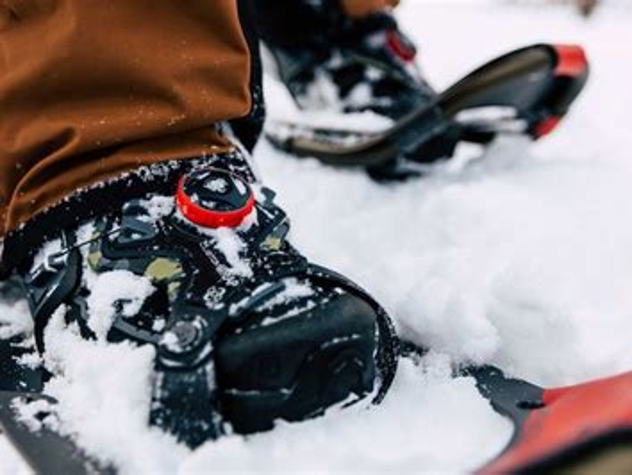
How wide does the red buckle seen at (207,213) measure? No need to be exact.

40 millimetres wide.

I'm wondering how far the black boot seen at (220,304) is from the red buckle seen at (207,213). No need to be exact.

Looks like 79 millimetres.

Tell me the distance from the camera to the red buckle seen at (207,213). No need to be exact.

It's 719 millimetres away.

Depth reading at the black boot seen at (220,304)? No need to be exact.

Roughly 658 millimetres.

